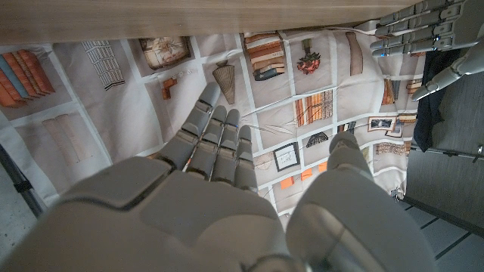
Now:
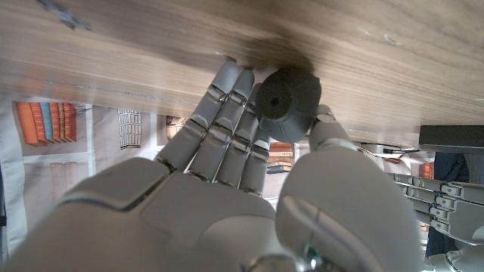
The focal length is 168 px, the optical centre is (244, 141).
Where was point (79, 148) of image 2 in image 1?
[62, 98]
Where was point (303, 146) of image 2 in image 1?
[293, 41]
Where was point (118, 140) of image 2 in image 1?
[99, 81]
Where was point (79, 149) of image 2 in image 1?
[63, 99]
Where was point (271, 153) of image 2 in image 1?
[261, 57]
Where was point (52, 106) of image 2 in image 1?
[8, 57]
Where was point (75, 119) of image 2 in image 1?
[41, 67]
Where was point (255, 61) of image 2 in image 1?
out of view
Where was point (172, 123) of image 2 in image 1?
[148, 47]
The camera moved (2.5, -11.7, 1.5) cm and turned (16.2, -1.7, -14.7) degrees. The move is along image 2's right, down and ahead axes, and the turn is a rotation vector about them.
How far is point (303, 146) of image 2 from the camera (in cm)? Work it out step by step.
In image 1: (293, 41)
Lens distortion: small, but non-square pixels can throw off triangulation
Depth by eye ~ 65.9 cm
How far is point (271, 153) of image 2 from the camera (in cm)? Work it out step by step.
In image 1: (261, 57)
Lens distortion: small, but non-square pixels can throw off triangulation
Depth by eye ~ 63.1 cm
